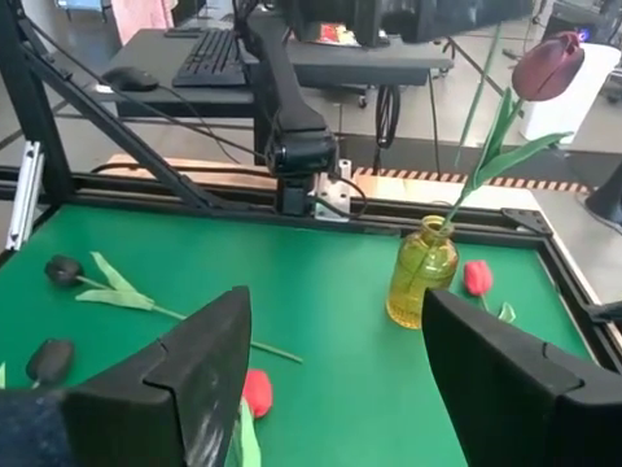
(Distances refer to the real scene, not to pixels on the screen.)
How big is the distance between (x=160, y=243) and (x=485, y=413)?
0.556 metres

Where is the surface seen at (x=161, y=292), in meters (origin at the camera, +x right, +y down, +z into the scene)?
(-0.182, 0.072, 0.503)

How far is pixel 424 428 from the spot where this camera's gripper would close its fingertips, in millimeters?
336

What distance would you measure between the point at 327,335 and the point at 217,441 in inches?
15.72

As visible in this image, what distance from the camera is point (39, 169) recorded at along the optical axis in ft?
1.909

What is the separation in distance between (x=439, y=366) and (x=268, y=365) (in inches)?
14.19

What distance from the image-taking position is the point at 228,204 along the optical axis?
63.2 cm

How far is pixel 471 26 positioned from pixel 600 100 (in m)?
4.383

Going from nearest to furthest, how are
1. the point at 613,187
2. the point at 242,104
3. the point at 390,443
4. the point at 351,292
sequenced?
the point at 390,443, the point at 351,292, the point at 242,104, the point at 613,187

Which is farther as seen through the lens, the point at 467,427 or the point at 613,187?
the point at 613,187

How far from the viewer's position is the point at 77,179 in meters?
0.664

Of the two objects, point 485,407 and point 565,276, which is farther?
point 565,276

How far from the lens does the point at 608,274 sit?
1.924 metres

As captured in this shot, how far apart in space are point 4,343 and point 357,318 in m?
0.383

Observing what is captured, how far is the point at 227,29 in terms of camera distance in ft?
4.040

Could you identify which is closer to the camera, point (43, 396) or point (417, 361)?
point (43, 396)

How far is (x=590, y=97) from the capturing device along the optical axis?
2.817m

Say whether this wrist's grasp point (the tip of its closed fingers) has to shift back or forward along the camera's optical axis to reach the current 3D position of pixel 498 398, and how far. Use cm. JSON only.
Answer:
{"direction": "back", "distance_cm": 3.6}

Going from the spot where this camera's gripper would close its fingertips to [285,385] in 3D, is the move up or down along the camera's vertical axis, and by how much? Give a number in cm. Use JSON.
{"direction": "down", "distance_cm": 13.2}

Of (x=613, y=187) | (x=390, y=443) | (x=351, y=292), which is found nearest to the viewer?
(x=390, y=443)

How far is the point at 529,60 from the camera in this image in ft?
0.856

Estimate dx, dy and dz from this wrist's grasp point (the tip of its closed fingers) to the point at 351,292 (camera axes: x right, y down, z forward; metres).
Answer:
(0.043, 0.054, 0.415)

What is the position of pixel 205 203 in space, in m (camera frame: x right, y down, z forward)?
(-0.158, -0.045, 0.622)

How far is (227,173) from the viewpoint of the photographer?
28.41 inches

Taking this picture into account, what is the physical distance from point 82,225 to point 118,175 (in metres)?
0.118

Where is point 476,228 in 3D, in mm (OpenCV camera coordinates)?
(243, -7, 624)

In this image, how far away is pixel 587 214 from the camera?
2316 mm
